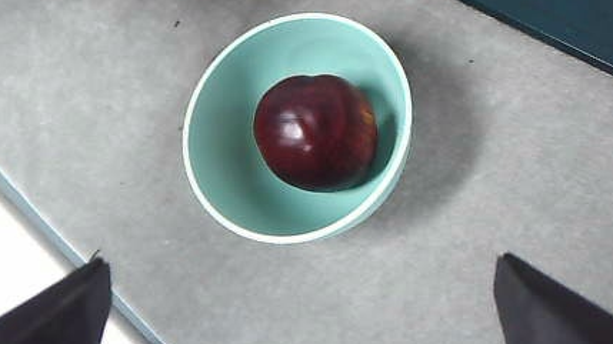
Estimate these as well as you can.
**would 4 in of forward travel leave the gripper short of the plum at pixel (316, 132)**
Yes.

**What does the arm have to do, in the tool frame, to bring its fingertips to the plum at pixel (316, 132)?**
0.2 in to the right, 1.7 in down, 7.0 in forward.

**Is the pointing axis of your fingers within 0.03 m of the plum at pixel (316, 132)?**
No.

